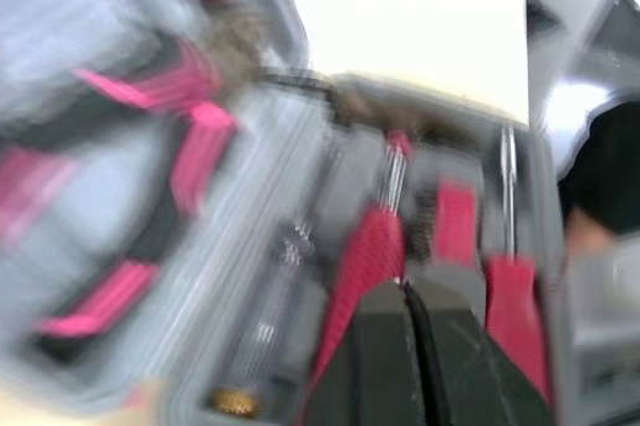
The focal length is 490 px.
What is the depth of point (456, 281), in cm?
17.3
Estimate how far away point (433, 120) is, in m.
0.237
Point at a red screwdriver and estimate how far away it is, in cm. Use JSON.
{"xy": [513, 325], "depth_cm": 16.4}
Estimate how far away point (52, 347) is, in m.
0.132
